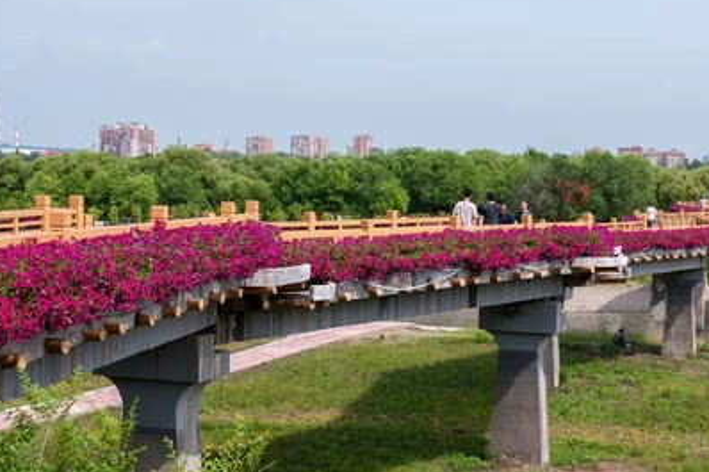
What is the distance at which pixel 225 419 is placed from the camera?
3440cm

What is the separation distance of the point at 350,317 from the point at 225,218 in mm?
5298

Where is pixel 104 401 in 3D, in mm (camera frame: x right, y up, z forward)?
(-9202, -6108, 38348)

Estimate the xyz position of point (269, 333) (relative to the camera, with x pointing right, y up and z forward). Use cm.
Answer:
(-172, -199, 2103)

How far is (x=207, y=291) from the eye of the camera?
55.1 feet

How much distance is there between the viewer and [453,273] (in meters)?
24.0

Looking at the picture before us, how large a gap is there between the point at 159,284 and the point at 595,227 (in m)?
22.1

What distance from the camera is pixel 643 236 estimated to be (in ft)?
122

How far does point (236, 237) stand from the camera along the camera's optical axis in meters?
17.6

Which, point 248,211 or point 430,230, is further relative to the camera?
point 430,230

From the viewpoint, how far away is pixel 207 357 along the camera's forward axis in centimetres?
1974

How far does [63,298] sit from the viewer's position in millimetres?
12671

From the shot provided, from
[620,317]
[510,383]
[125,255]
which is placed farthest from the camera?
[620,317]

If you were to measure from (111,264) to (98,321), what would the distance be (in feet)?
2.54

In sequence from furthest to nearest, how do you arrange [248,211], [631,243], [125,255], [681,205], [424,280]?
1. [681,205]
2. [631,243]
3. [424,280]
4. [248,211]
5. [125,255]

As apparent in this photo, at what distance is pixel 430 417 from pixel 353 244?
1472 centimetres

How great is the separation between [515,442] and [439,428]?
4050 mm

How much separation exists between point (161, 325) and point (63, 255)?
4679 millimetres

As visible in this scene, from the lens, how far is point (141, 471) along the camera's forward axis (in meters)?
19.6

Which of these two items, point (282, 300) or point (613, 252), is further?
point (613, 252)

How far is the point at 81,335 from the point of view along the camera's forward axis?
13.7 meters

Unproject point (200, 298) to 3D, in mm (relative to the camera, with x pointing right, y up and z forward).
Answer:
(-2435, -990, 16444)

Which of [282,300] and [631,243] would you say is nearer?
[282,300]
